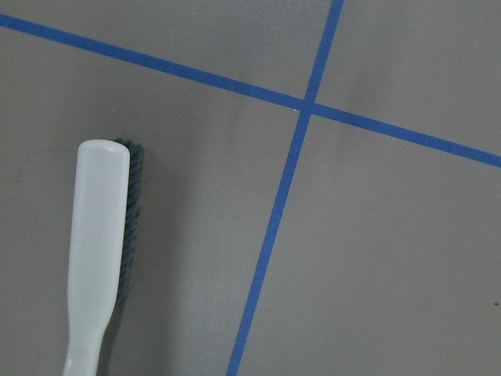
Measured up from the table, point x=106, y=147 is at 50 millimeters.
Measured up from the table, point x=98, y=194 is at 50 millimeters.
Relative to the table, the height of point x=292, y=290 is 0 millimeters.
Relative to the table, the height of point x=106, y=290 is 45 millimeters.
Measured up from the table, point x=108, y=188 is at 49 millimeters.
